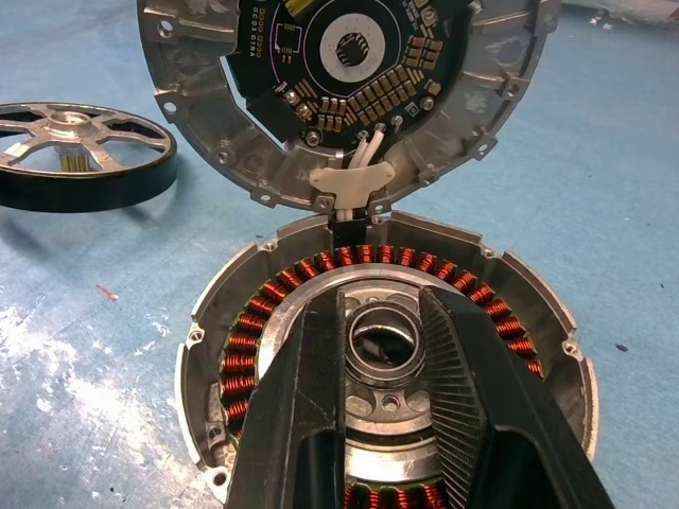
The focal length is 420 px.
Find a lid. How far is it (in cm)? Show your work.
Location: (274, 87)
Endpoints: (160, 106), (514, 106)
Size in the image = 514 − 160 = 354 px
Actual size ≈ 9.1 cm
Distance = focal length × actual size / size in the image = 420 × 9.1 / 354 = 10.8 cm
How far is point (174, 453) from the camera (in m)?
0.115
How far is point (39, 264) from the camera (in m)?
0.163
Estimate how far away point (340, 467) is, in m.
0.061
